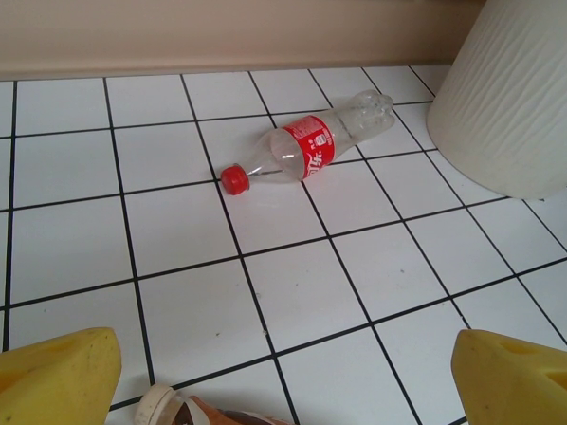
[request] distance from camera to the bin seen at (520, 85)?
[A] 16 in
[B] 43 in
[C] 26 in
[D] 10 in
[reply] A
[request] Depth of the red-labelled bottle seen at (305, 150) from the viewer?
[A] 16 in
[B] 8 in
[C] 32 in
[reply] A
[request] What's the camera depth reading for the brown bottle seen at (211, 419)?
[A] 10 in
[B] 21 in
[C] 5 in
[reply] A
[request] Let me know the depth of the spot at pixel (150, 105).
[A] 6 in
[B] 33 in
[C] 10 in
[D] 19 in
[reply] D
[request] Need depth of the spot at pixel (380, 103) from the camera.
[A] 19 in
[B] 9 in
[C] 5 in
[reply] A
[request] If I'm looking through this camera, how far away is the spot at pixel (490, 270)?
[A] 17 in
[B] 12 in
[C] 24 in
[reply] A
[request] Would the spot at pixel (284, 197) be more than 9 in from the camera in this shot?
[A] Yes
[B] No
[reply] A
